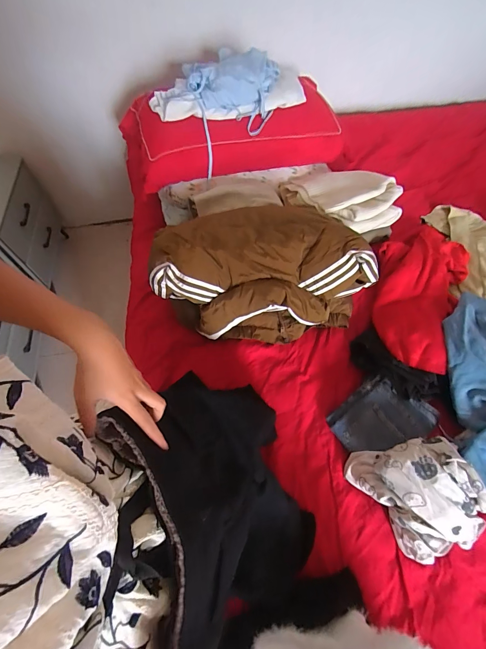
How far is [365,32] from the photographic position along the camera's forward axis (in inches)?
37.55

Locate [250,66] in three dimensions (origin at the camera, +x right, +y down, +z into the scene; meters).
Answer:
(0.022, -0.733, 0.860)

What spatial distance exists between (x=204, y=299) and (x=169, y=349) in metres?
0.20

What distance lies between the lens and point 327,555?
23.12 inches

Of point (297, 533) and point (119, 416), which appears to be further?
point (297, 533)

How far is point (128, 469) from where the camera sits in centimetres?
33.4

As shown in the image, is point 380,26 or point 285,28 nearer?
point 285,28

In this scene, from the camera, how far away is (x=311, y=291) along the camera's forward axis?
0.70m

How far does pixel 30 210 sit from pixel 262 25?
1.15 m

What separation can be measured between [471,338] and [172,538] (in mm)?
786

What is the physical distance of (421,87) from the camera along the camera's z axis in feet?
4.09

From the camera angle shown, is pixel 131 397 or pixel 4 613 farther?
pixel 131 397

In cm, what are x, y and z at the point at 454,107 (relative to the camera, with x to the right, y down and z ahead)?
(92.0, -94.2, 131.3)

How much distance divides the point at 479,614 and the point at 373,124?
1.47 meters

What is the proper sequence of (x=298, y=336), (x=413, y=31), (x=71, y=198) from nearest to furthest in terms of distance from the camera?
(x=298, y=336) → (x=413, y=31) → (x=71, y=198)

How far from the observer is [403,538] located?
600 millimetres

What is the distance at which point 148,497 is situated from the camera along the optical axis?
1.087 feet

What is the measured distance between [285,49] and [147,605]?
4.359 feet

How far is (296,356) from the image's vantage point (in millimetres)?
782

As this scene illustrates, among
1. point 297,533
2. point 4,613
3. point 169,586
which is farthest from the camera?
point 297,533

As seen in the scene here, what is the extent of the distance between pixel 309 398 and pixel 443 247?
1.987 feet

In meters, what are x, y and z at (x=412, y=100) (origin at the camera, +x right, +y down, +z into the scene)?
(0.730, -0.966, 1.305)

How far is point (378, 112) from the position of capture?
4.356 ft
